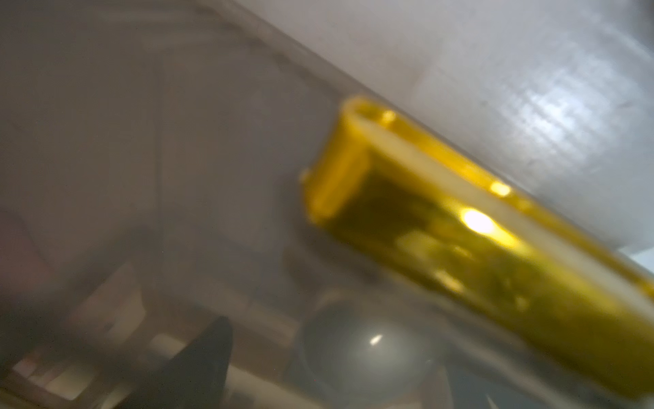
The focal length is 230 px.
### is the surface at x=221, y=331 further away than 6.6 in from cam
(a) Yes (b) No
(b)

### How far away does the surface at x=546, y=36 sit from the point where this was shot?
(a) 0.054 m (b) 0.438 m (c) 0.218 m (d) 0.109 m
(a)

